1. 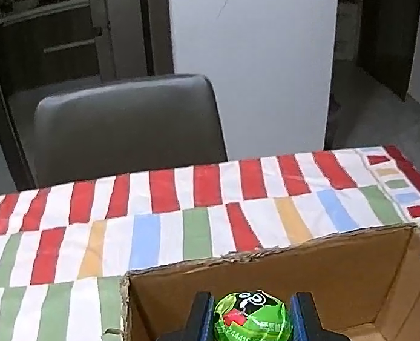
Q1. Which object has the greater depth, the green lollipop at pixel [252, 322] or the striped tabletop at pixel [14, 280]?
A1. striped tabletop

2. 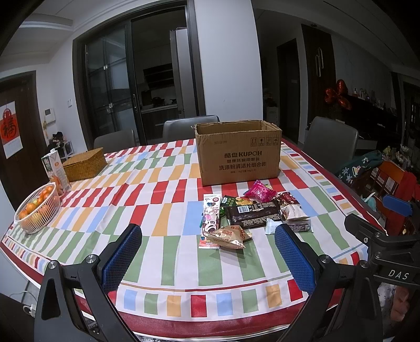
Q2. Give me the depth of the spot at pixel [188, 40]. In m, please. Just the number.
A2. 1.18

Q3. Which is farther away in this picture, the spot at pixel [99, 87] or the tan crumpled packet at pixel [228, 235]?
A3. spot at pixel [99, 87]

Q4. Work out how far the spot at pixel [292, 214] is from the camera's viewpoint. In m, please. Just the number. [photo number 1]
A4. 0.51

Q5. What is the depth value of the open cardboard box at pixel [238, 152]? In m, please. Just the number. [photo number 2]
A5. 0.41

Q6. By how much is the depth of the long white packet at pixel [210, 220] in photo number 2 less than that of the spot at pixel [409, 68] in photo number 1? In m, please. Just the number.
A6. 2.15

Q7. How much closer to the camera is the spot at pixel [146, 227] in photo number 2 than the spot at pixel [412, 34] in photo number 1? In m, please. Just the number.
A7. 2.04

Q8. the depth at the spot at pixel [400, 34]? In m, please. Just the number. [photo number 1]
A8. 2.55

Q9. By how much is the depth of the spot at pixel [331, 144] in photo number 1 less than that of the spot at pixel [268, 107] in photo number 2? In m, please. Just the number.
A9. 1.21

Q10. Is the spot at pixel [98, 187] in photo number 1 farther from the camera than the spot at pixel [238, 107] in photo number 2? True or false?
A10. false

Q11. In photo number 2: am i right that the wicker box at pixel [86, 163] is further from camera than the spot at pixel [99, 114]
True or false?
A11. false

